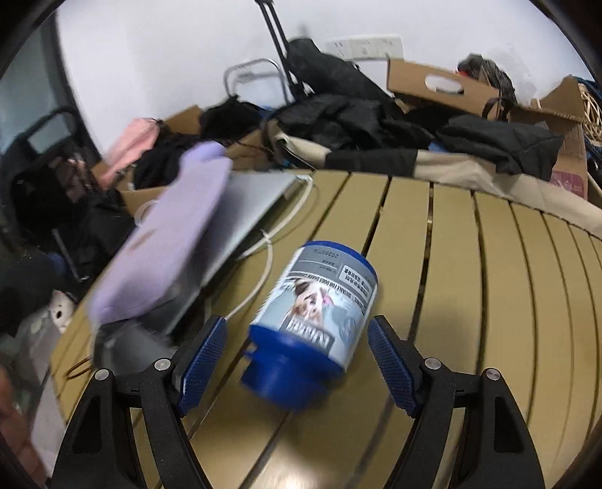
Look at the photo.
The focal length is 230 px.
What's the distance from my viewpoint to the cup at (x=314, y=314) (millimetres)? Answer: 113 mm.
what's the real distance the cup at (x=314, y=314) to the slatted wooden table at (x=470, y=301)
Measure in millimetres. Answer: 135 mm.
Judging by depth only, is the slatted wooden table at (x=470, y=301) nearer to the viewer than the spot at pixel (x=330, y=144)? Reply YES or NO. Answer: YES.
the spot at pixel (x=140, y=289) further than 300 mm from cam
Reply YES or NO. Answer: NO.
